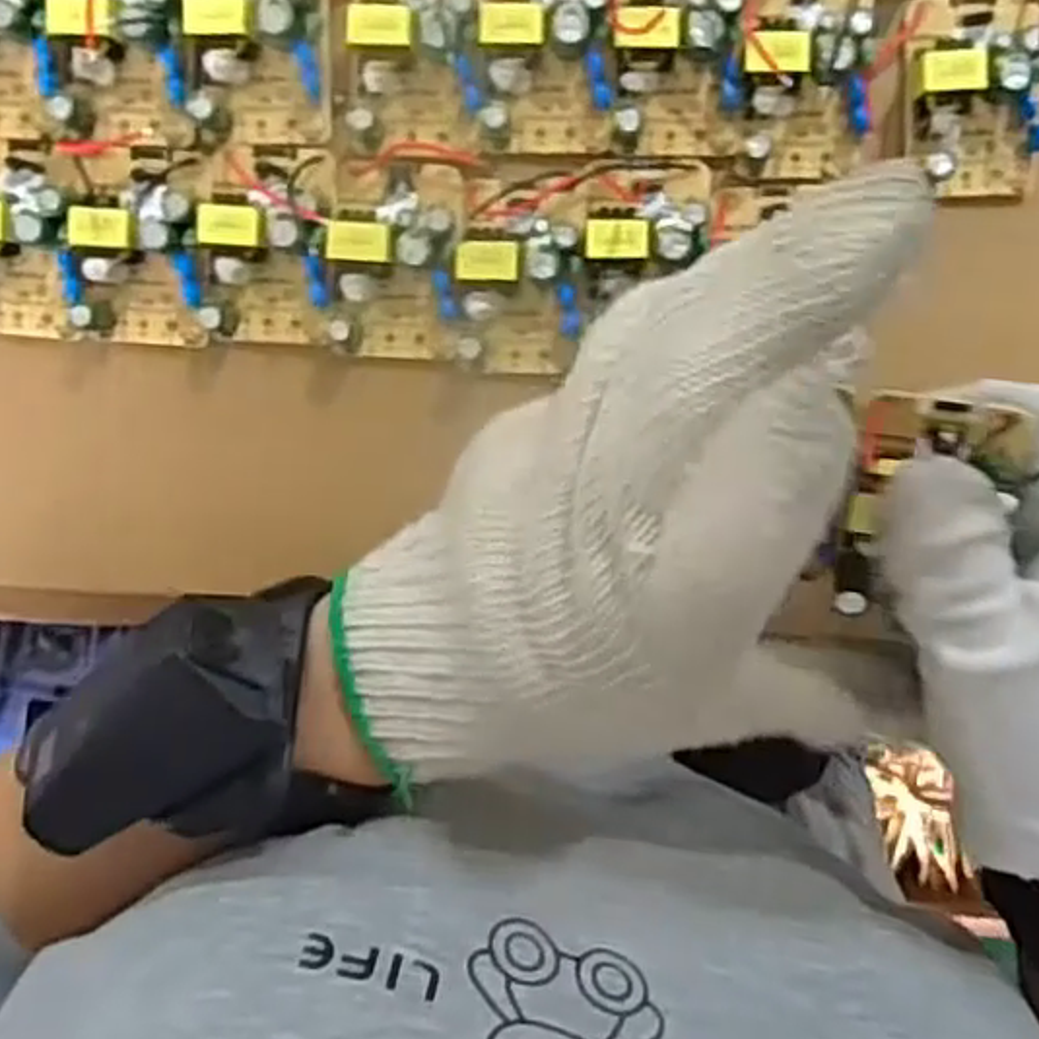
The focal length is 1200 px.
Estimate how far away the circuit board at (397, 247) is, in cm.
32.4
